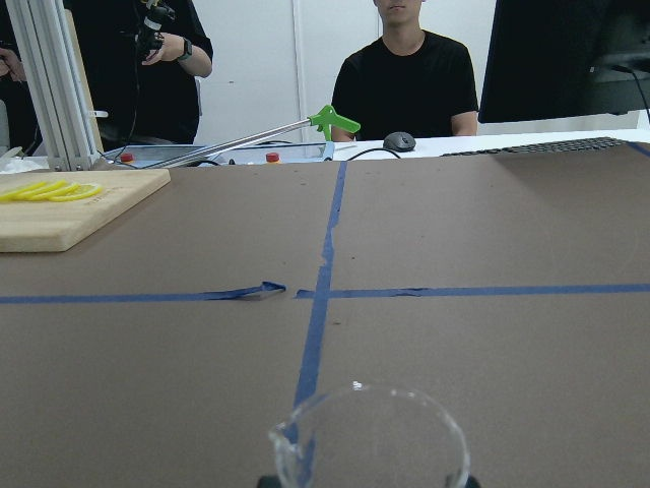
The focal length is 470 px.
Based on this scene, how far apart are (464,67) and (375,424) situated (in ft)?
5.03

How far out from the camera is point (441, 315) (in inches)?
11.57

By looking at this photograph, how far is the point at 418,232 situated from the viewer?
1.385 feet

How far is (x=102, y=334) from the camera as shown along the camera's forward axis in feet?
0.96

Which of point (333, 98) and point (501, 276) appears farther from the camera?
point (333, 98)

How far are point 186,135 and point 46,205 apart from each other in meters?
1.27

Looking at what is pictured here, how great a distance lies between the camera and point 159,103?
1604 mm

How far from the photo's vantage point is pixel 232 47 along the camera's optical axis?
2.43 metres

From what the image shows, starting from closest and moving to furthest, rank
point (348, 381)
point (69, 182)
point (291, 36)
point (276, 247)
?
point (348, 381), point (276, 247), point (69, 182), point (291, 36)

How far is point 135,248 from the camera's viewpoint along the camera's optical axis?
42.3cm

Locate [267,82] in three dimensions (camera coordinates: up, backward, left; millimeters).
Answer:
(846, -2493, 311)

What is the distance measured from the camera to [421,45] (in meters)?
1.56

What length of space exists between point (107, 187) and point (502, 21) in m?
0.57

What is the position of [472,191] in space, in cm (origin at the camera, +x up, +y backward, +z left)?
(5.7, -52.4, -16.4)

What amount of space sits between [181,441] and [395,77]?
1.53 m

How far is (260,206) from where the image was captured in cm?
51.6

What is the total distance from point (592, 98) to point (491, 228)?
477mm

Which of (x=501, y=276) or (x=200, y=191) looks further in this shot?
(x=200, y=191)

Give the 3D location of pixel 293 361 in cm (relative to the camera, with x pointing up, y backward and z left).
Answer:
(-6.6, -25.9, 1.8)

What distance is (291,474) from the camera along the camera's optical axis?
19.0 centimetres

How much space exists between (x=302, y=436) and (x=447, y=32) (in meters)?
2.54

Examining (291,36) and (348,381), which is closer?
(348,381)

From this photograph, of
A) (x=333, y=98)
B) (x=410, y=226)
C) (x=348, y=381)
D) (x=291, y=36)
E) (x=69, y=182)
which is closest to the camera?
(x=348, y=381)
